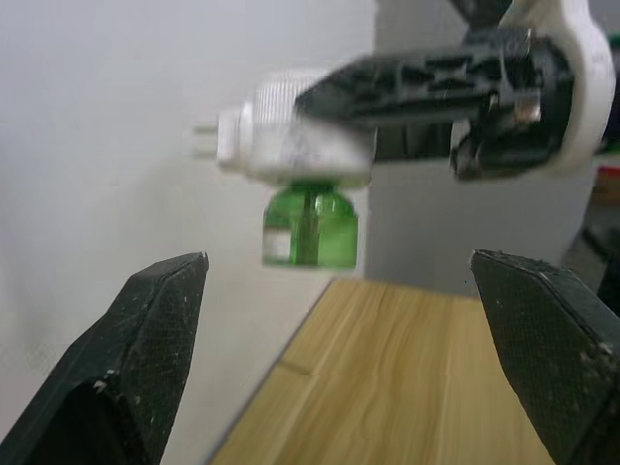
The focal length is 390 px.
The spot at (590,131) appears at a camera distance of 0.133 metres.
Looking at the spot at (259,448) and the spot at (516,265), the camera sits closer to the spot at (516,265).
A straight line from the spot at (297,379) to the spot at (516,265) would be 0.387 metres long.
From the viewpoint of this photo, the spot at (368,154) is 0.144 metres away.
